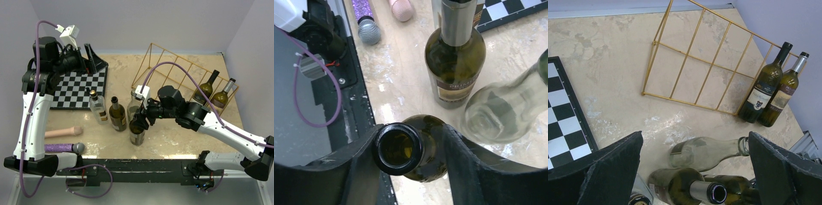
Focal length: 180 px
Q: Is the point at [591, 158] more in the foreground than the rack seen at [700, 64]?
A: yes
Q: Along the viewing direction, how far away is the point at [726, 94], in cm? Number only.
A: 69.2
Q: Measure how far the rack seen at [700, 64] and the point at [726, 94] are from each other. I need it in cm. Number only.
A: 14.9
